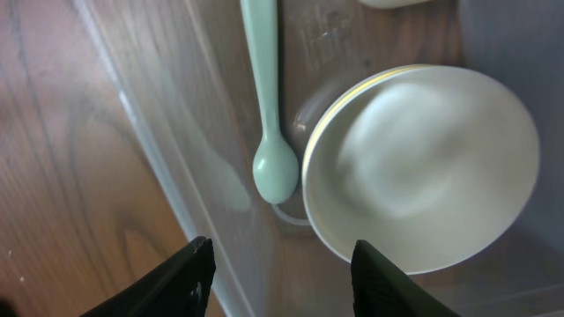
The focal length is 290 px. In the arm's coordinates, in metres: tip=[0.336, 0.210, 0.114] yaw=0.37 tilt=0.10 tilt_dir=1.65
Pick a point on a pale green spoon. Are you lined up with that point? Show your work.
Pale green spoon: pixel (275, 162)
Spot straight below the gripper: (275, 154)
Offset right in the image ≈ 0.001 m
Offset up in the image ≈ -0.007 m
Image right, in the arm's axes = (cos(yaw), sin(yaw)) = (cos(0.37), sin(0.37)) = (0.932, 0.362)
Image up, in the arm's axes = (-sin(yaw), cos(yaw)) = (-0.362, 0.932)
Move = offset right * image right + offset up * image up = 0.001 * (0.932, 0.362) + (-0.007) * (-0.362, 0.932) = (0.003, -0.006) m
Goal = tip + move = (0.336, 0.210) + (0.003, -0.006) = (0.339, 0.204) m
Length of the move = sqrt(0.003^2 + (-0.006)^2) = 0.007 m
Lined up (within 0.02 m)? 0.007 < 0.02, so yes
